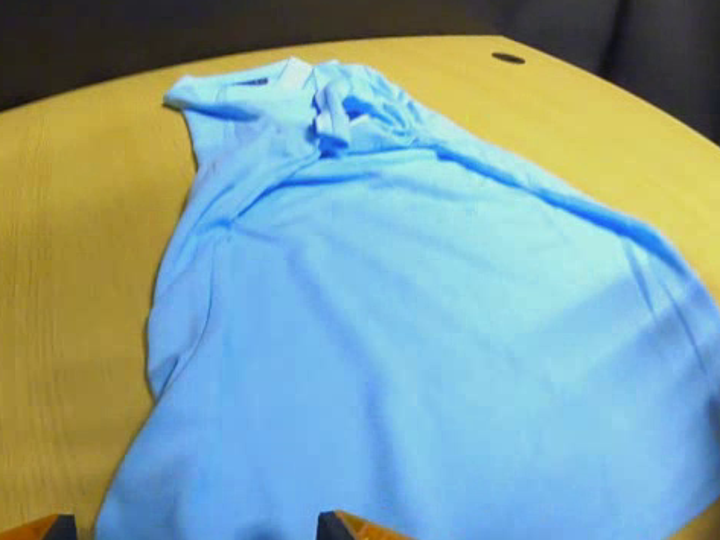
1. What is the distance between the camera and pixel (545,142)?
Looks like 45.1 centimetres.
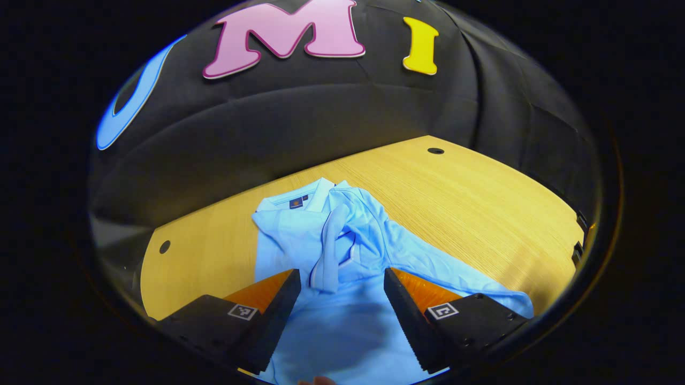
2. What is the distance between the camera and pixel (437,303)?
Looks like 7.1 centimetres.
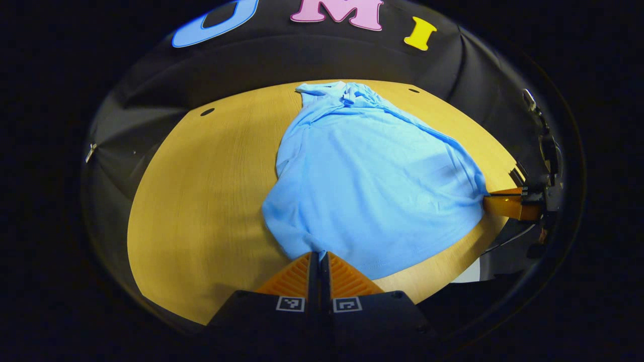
3. What is the distance between the camera and pixel (407,103)?
Looks like 39.6 centimetres.
